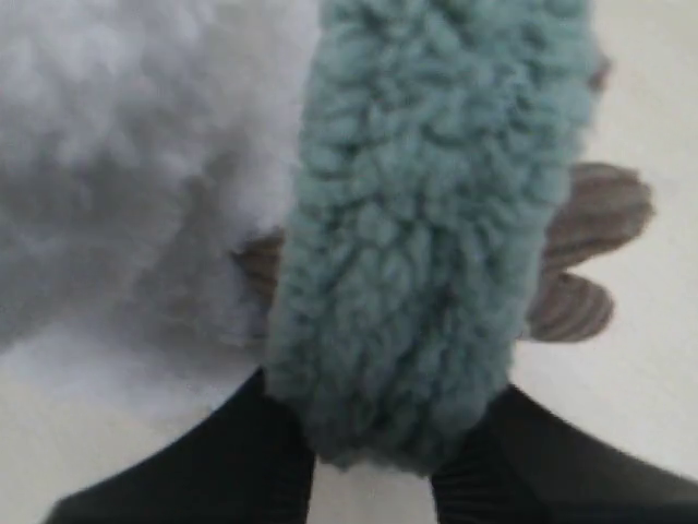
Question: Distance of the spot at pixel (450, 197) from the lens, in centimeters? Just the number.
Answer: 7.8

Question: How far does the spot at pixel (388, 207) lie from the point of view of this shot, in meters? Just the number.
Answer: 0.078

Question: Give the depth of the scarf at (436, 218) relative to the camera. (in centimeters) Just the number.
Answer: 7.8

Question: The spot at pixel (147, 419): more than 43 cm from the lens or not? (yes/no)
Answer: No.

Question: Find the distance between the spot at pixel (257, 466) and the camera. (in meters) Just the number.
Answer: 0.065

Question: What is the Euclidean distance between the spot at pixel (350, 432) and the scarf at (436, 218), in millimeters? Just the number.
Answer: 36

